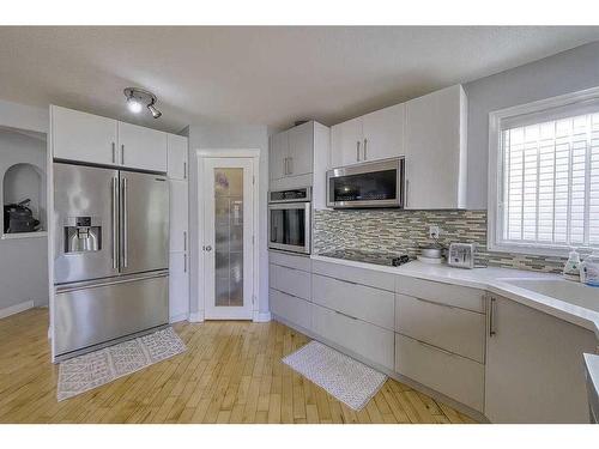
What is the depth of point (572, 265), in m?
1.57
